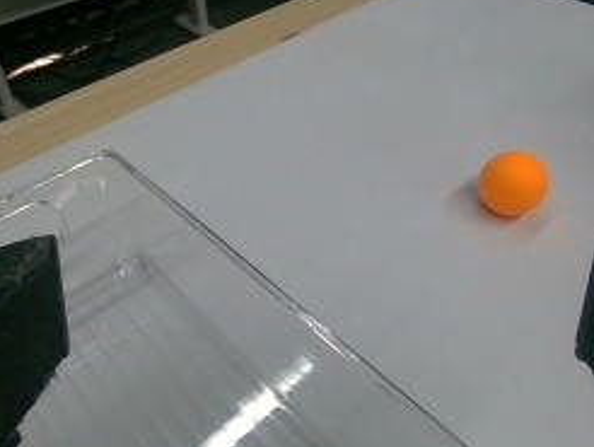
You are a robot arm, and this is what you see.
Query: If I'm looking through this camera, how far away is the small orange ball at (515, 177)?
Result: About 30.7 cm.
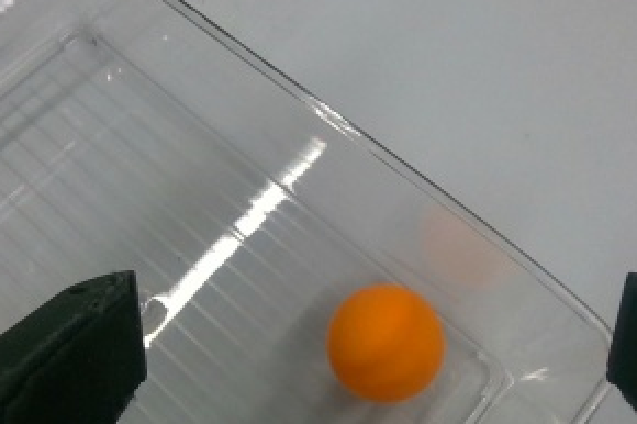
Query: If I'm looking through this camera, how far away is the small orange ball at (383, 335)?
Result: About 14.9 cm.
